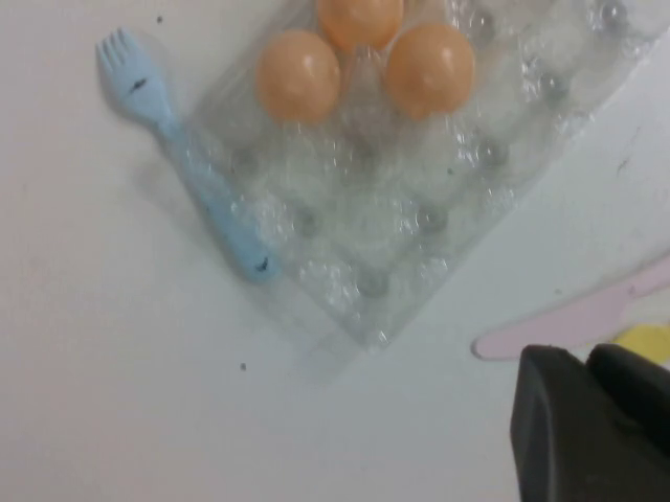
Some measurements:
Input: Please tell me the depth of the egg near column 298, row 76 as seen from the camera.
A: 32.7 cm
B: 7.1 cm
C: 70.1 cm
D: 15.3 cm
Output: A: 32.7 cm
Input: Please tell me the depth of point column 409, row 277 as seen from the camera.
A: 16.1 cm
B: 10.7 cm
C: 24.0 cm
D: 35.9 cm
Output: D: 35.9 cm
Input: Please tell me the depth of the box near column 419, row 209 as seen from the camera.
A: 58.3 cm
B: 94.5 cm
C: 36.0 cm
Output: C: 36.0 cm
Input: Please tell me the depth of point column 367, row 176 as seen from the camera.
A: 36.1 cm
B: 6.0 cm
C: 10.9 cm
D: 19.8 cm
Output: A: 36.1 cm
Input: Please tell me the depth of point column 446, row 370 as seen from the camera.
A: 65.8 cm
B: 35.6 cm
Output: B: 35.6 cm
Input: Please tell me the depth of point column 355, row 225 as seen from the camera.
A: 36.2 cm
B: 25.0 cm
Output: A: 36.2 cm
